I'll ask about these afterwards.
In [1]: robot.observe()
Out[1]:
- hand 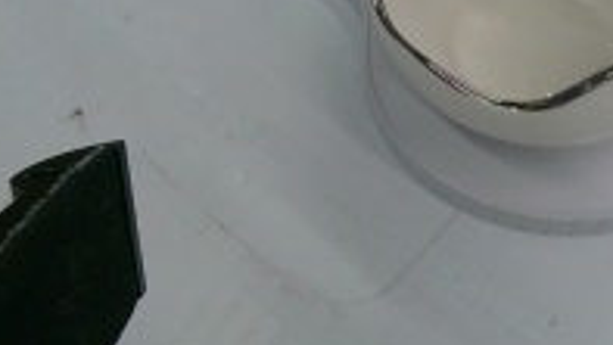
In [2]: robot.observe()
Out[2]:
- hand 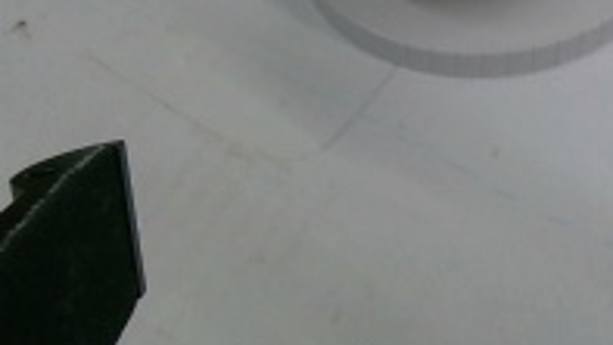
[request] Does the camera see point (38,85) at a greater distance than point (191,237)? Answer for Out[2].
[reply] yep
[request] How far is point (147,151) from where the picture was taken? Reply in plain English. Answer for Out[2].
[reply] Looks like 11.1 inches.
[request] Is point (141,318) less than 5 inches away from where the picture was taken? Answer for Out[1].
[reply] nope
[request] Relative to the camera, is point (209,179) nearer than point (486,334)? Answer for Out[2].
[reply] nope
